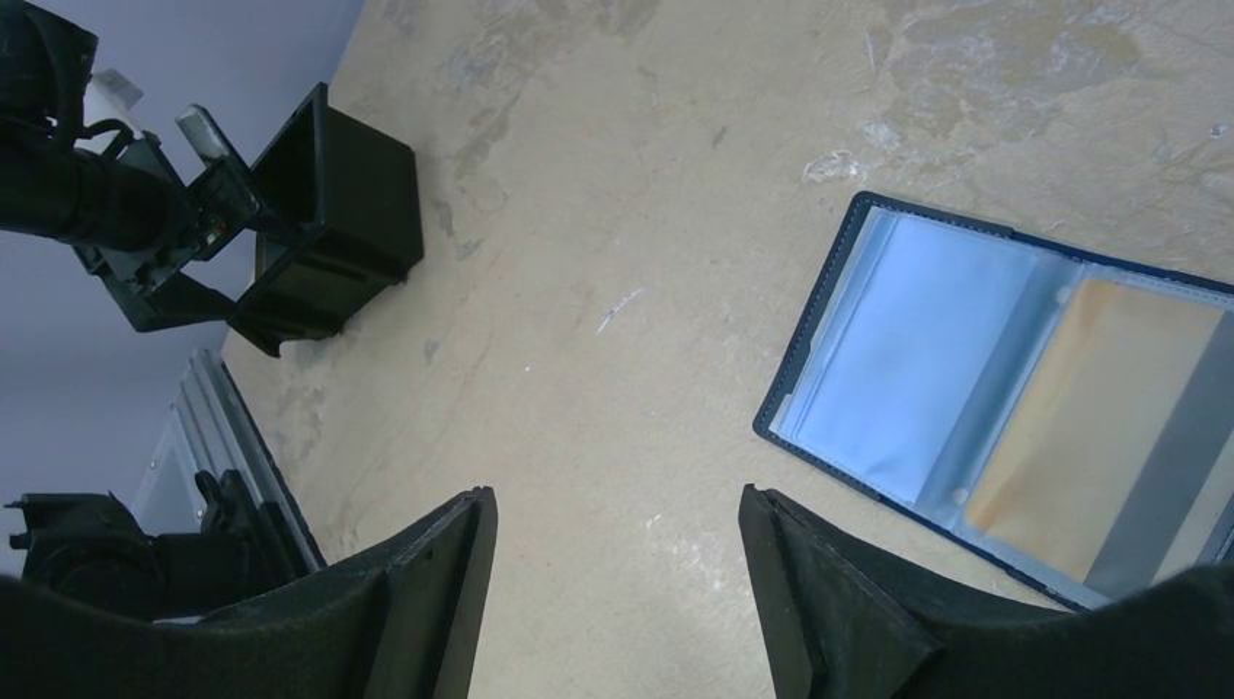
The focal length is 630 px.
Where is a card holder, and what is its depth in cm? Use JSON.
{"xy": [1004, 385], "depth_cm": 21.0}
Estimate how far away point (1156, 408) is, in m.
0.18
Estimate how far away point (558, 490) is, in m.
0.33
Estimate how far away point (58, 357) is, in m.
0.61
